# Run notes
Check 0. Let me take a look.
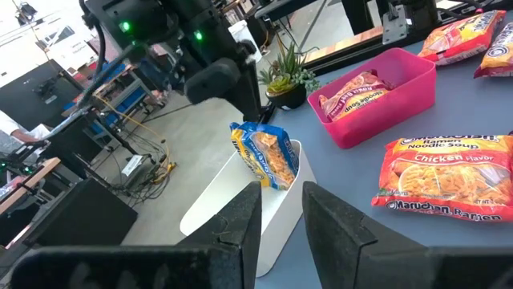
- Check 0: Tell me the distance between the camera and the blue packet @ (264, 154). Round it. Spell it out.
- Thirty-nine centimetres.
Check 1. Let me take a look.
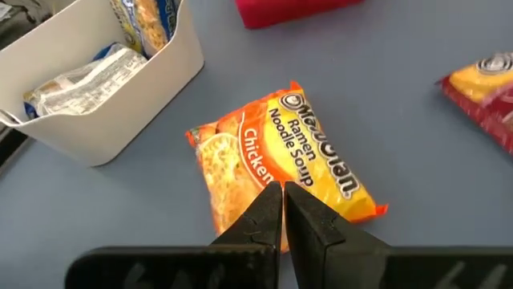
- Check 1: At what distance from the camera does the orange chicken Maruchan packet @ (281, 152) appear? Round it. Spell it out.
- Eighteen centimetres.
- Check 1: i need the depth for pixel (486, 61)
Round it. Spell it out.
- Twenty-one centimetres.
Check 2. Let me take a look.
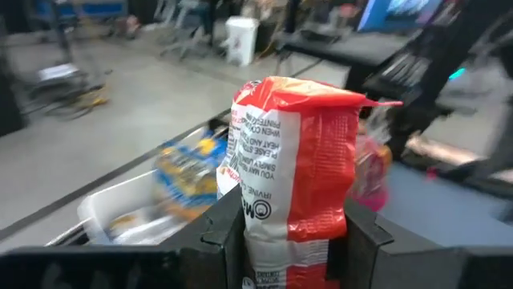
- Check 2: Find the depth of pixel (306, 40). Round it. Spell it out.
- One hundred seven centimetres.
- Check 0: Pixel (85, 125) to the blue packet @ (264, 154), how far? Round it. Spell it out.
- Three hundred twelve centimetres.
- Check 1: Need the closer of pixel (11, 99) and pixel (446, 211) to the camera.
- Pixel (446, 211).
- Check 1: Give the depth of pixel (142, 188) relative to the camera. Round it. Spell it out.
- Twenty-four centimetres.
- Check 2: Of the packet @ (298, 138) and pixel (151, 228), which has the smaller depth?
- The packet @ (298, 138).
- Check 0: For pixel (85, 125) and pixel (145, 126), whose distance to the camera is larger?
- Pixel (145, 126).
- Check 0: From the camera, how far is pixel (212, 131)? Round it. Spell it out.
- Three hundred centimetres.
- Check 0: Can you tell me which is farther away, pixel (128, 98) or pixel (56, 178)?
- Pixel (128, 98).
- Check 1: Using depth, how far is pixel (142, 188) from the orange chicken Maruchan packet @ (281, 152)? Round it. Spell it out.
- Fourteen centimetres.
